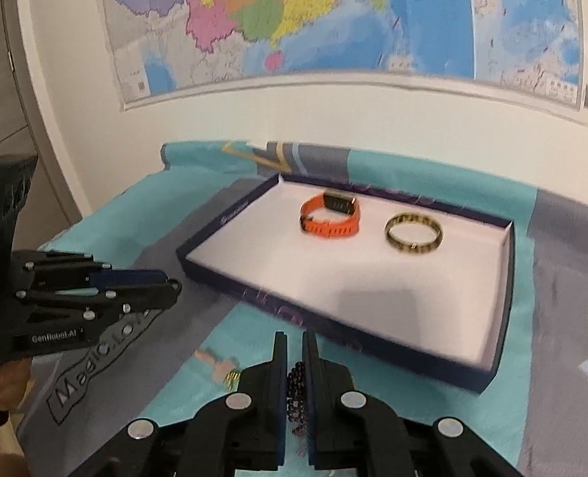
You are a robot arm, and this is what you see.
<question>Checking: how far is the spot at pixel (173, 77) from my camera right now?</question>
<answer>~21.2in</answer>
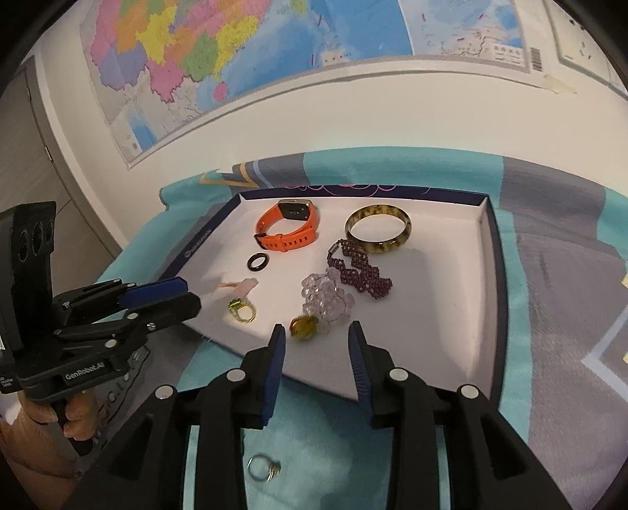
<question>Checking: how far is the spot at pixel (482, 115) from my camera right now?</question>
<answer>~6.8in</answer>
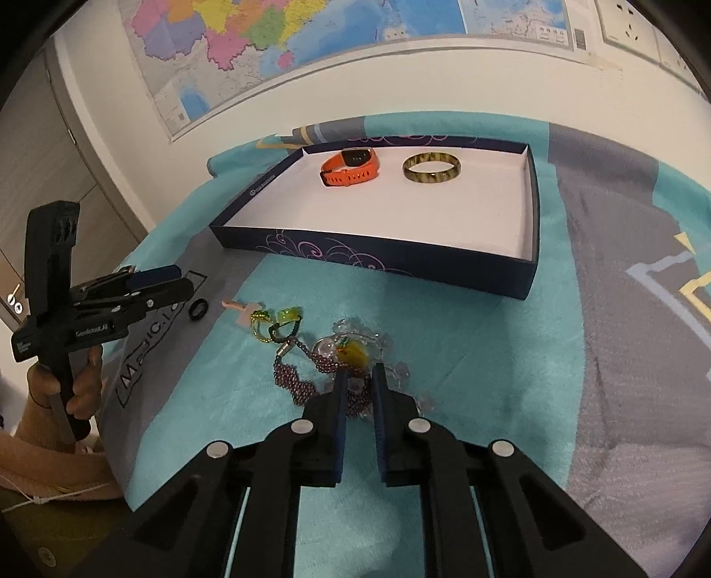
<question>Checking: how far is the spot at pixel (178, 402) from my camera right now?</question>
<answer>~6.4in</answer>
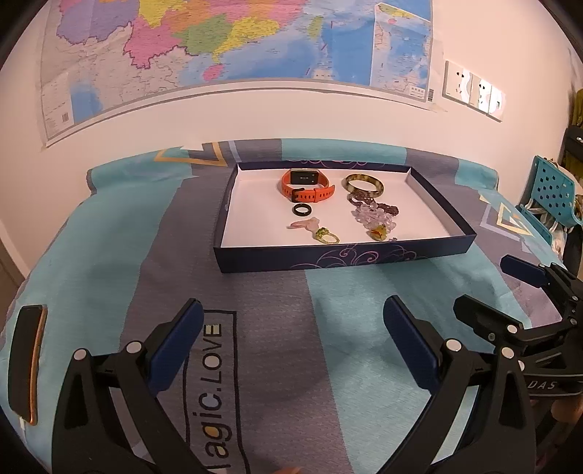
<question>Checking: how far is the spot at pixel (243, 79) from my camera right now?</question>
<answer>~12.0in</answer>
